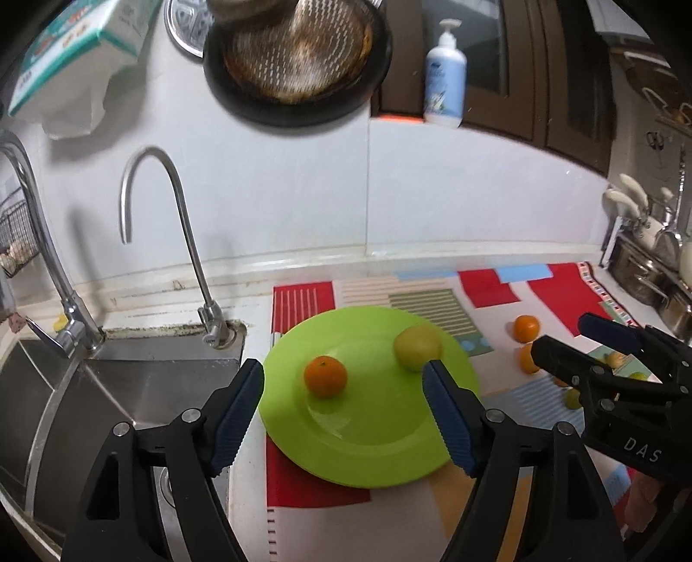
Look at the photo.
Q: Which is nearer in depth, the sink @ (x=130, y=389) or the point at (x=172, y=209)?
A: sink @ (x=130, y=389)
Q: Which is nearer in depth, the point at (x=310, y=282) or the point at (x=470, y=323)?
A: point at (x=470, y=323)
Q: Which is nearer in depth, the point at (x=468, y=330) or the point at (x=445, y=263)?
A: point at (x=468, y=330)
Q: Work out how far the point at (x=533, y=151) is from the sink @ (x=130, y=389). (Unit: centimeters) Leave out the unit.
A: 72.7
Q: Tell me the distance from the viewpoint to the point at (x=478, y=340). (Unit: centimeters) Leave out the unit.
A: 30.4
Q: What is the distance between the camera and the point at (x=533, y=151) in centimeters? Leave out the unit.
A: 32.2
